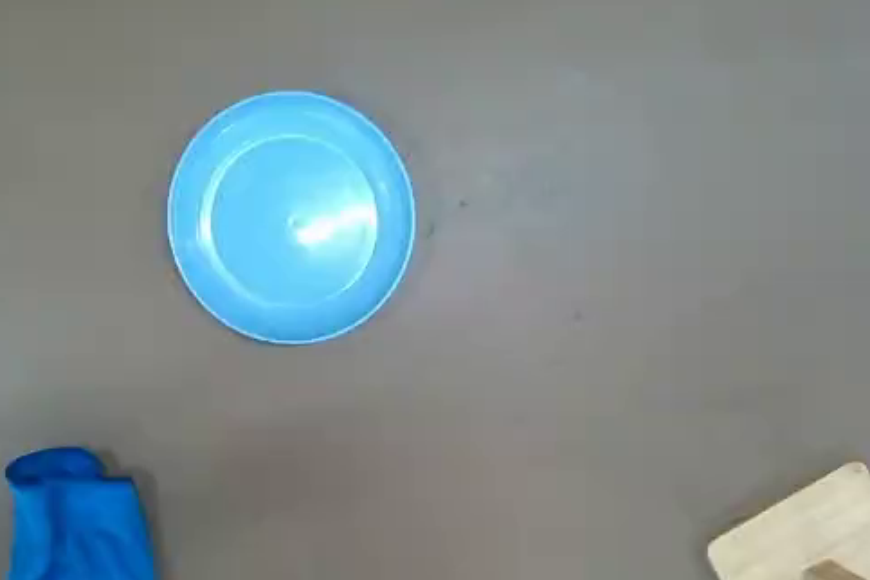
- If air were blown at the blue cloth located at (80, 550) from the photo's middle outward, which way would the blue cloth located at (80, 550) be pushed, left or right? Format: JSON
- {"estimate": "left"}
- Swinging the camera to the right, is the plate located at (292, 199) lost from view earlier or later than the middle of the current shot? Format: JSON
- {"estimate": "earlier"}
